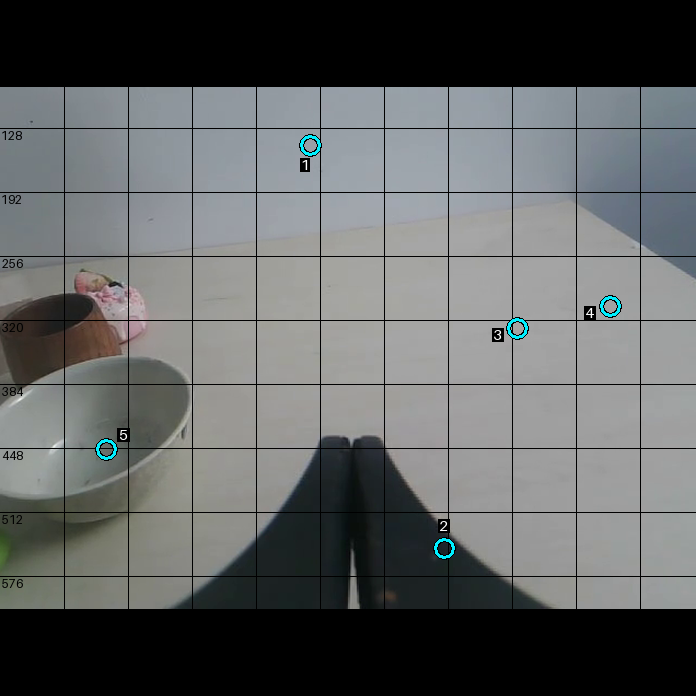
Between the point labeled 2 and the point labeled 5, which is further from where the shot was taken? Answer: point labeled 5
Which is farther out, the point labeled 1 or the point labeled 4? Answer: point labeled 1
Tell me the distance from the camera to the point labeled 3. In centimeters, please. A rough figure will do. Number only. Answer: 48
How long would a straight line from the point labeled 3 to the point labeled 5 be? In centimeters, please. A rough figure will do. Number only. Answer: 34
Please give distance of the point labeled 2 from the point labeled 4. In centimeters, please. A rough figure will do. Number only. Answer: 48
